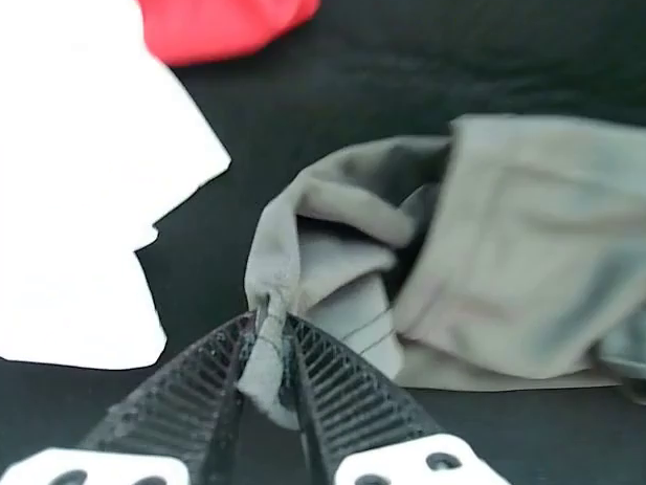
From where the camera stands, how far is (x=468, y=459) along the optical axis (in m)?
0.08

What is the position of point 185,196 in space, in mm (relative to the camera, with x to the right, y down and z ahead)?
(-63, -21, 217)

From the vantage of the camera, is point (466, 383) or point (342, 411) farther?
point (466, 383)

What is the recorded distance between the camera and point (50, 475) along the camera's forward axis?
6.8 centimetres

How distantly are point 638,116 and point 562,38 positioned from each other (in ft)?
0.14

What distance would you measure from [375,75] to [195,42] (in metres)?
0.08

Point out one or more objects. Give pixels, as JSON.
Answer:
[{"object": "grey shirt", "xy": [490, 265]}]

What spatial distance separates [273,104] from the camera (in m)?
0.21

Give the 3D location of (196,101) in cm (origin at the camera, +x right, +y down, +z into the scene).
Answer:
(-5.7, -6.3, 21.1)

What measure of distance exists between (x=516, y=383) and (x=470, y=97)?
0.384 feet

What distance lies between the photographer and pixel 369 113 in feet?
0.66

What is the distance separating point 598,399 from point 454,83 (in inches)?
5.62

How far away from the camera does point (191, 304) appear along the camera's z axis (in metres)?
0.23

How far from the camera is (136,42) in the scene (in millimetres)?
204

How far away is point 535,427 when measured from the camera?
20.3cm

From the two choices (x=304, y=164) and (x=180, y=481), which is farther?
(x=304, y=164)

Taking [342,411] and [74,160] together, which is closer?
[342,411]

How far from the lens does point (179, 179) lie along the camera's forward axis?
215 millimetres
